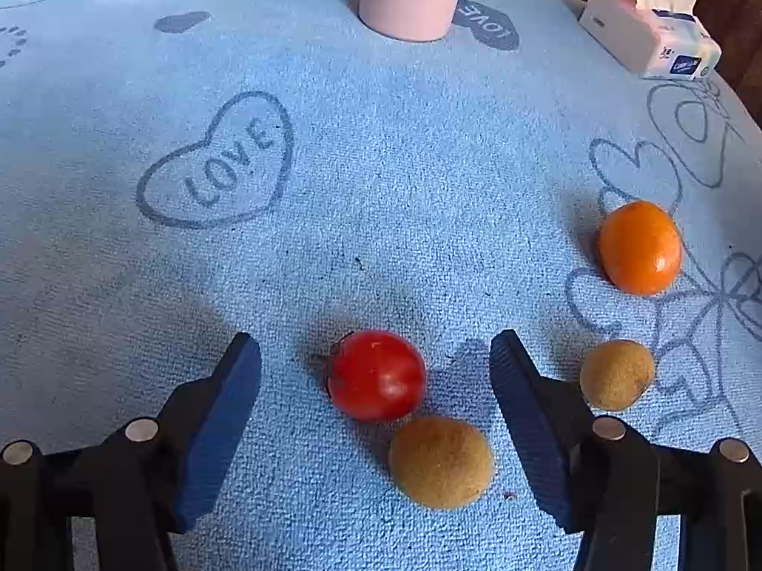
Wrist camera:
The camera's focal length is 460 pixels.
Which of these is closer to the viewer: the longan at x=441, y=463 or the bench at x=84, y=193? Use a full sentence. Measured from the camera, the closer of the longan at x=441, y=463 and the bench at x=84, y=193 is the longan.
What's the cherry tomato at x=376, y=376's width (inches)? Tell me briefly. The width of the cherry tomato at x=376, y=376 is 1.1in.
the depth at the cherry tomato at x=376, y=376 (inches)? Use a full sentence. The distance from the camera to the cherry tomato at x=376, y=376 is 4.5in.
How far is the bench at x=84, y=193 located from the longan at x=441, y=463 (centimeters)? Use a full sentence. The distance of the bench at x=84, y=193 from the longan at x=441, y=463 is about 15.8cm.
